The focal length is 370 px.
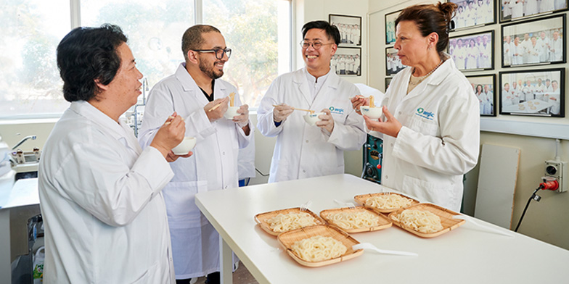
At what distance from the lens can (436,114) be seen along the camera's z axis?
6.13ft

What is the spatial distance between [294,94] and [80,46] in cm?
166

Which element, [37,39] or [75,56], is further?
[37,39]

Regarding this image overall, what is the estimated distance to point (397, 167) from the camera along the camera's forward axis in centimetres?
203

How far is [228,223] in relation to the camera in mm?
1475

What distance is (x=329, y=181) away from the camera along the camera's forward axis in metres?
2.12

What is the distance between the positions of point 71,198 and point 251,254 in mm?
637

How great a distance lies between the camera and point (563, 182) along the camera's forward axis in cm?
254

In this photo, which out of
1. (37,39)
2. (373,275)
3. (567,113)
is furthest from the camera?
(37,39)

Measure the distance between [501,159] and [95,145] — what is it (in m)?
2.99

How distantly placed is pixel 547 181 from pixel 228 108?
2.33 m

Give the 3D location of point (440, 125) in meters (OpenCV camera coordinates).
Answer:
(0.81, -0.08, 1.87)

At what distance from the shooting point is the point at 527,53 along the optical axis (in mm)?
2765

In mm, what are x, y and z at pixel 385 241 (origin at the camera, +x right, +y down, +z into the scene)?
(346, 341, 1261)

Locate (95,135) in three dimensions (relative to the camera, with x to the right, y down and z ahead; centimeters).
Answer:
(-65, -3, 131)

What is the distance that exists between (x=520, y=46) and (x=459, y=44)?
61 cm

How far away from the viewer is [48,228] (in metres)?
1.34

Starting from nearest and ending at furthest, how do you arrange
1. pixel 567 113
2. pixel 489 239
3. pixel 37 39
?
1. pixel 489 239
2. pixel 567 113
3. pixel 37 39

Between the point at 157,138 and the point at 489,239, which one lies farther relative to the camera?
the point at 157,138

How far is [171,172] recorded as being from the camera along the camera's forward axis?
1.43 m

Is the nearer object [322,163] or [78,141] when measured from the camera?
[78,141]

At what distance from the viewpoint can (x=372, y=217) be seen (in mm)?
1389

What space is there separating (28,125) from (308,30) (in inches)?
107
